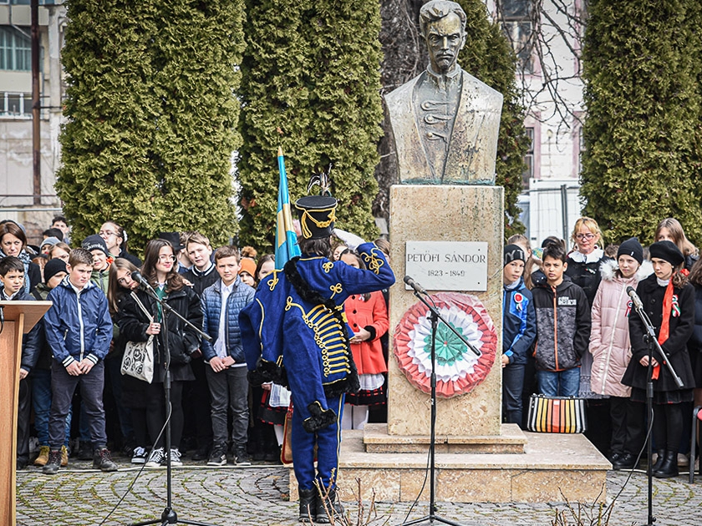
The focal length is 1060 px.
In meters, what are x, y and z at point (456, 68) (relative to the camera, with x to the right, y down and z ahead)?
(0.74, -1.36, 7.40)

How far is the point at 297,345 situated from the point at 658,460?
3372 mm

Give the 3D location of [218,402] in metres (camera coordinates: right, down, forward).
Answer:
(-1.06, 1.12, 8.48)

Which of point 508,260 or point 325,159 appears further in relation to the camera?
point 325,159

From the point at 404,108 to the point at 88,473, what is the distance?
363 cm

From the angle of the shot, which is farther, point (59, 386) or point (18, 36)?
point (18, 36)

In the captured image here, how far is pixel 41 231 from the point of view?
2431 cm

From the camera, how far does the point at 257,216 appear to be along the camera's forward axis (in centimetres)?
1277

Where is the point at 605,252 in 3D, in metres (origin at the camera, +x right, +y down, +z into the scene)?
(2.43, -0.10, 10.04)

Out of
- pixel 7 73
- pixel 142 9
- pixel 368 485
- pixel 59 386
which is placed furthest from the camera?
pixel 7 73

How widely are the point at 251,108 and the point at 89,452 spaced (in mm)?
5420

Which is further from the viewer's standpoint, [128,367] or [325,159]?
[325,159]

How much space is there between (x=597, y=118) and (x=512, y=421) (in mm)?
5377

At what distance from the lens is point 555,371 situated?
8422 mm

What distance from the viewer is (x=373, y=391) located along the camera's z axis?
817cm

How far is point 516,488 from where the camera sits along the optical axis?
695cm

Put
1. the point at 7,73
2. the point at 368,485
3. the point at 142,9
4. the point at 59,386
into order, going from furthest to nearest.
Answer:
1. the point at 7,73
2. the point at 142,9
3. the point at 59,386
4. the point at 368,485

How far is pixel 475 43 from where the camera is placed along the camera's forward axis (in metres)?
14.2

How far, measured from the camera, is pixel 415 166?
7.34 metres

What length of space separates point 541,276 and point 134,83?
204 inches

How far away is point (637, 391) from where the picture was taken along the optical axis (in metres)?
8.04

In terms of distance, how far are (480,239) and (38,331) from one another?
11.7 ft

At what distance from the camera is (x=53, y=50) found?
27.7 metres
